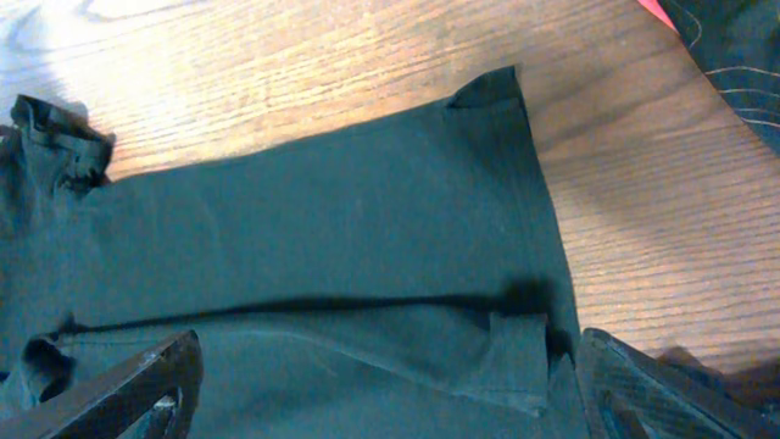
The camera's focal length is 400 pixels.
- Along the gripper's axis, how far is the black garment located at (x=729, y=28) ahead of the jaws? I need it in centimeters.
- Still 15.1 centimeters.
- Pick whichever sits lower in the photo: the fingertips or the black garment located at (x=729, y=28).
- The fingertips are lower in the photo.
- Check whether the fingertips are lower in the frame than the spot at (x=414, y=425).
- No.
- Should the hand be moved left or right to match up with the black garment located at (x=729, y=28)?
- Right!
